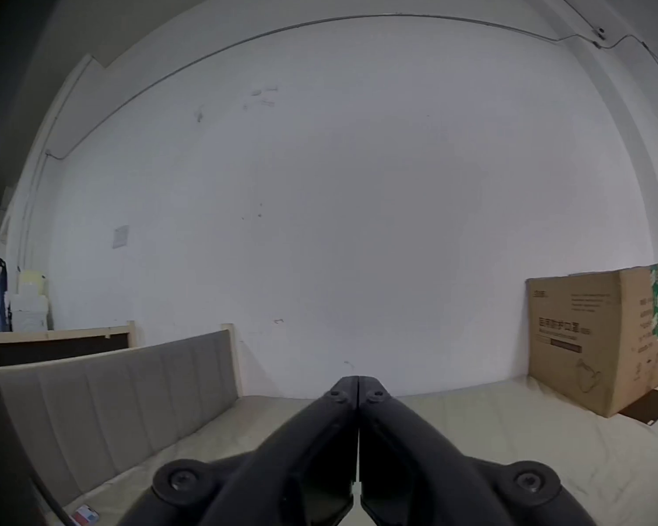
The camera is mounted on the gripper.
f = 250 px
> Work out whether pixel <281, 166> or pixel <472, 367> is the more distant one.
pixel <281, 166>
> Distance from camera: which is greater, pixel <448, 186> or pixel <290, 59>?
pixel <290, 59>
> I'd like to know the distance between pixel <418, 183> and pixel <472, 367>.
0.948 meters
